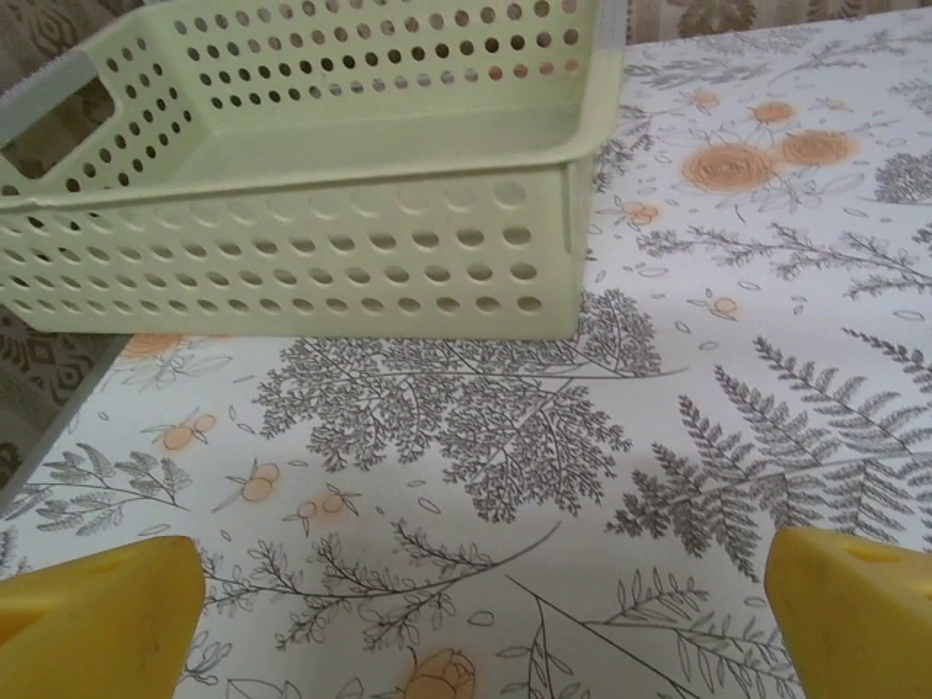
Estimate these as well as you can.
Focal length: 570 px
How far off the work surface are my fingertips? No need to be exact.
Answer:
7 centimeters
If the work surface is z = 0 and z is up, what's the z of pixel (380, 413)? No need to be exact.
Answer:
0 centimeters
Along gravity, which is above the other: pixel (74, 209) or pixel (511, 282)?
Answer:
pixel (74, 209)
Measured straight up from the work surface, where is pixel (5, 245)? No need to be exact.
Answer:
6 centimeters
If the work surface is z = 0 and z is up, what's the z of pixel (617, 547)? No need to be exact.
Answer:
0 centimeters
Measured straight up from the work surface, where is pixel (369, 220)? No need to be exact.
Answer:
6 centimeters
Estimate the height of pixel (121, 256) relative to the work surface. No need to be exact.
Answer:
5 centimeters
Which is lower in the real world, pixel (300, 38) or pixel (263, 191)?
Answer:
pixel (300, 38)
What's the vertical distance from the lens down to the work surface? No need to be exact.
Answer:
16 centimeters
